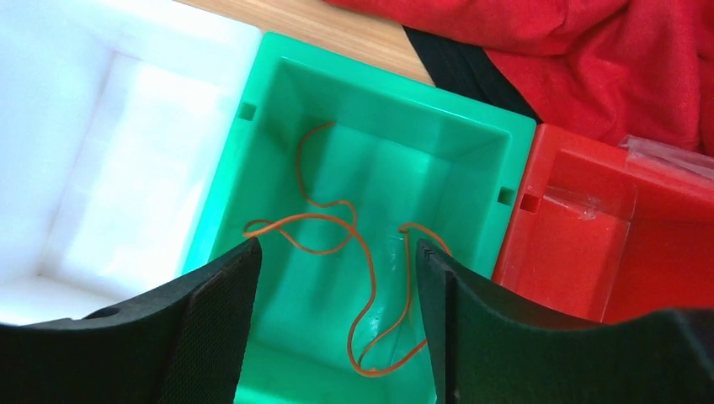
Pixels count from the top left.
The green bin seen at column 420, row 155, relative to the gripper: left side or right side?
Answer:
Right.
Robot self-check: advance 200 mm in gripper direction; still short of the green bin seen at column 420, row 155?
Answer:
No.
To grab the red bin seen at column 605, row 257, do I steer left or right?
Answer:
Right.
